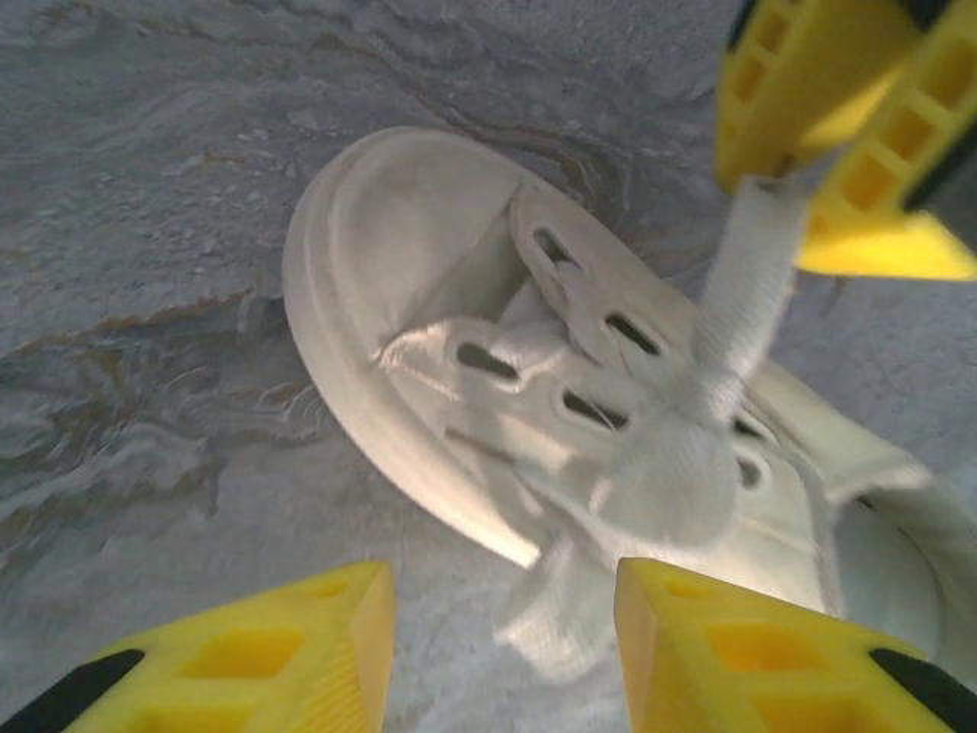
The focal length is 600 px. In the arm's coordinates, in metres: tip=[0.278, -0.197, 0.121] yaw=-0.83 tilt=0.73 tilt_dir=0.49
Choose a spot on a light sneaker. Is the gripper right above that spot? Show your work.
Light sneaker: at (582, 419)
Going straight down, the gripper lands at: (434, 557)
Offset right in the picture: about 0.031 m
Offset up in the picture: about 0.035 m
Picture right, in the arm's axes = (cos(yaw), sin(yaw)) = (cos(-0.83), sin(-0.83)) = (0.675, -0.738)
Picture up, in the arm's axes = (-sin(yaw), cos(yaw)) = (0.738, 0.675)
Move = offset right * picture right + offset up * picture up = 0.031 * (0.675, -0.738) + 0.035 * (0.738, 0.675) = (0.047, 0.001) m
Goal = tip + move = (0.278, -0.197) + (0.047, 0.001) = (0.325, -0.196) m
Distance to move = sqrt(0.047^2 + 0.001^2) = 0.047 m
Lined up (within 0.02 m)? 0.047 >= 0.02, so no
